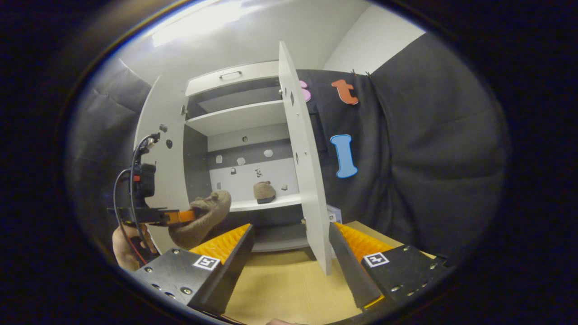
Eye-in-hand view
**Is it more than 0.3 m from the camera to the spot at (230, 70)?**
yes

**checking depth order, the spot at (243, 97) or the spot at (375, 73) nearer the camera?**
Pretty sure it's the spot at (243, 97).

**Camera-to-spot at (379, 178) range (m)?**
Estimated at 0.923 m.

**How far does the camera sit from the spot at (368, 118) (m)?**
Around 0.925 m.

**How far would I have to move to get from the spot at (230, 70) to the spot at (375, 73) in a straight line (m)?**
It comes to 1.202 m.

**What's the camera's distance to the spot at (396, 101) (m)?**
I'd estimate 0.775 m.

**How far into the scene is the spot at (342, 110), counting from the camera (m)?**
Its depth is about 0.927 m.

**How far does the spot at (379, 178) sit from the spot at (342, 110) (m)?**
The distance is about 0.631 m.

